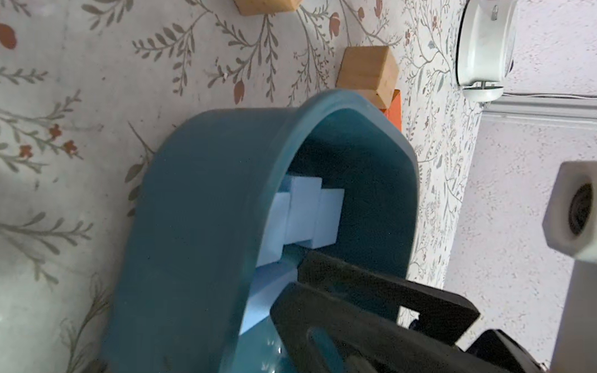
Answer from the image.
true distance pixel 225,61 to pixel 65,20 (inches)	3
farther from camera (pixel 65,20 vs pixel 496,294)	pixel 496,294
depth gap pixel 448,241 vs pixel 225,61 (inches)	22
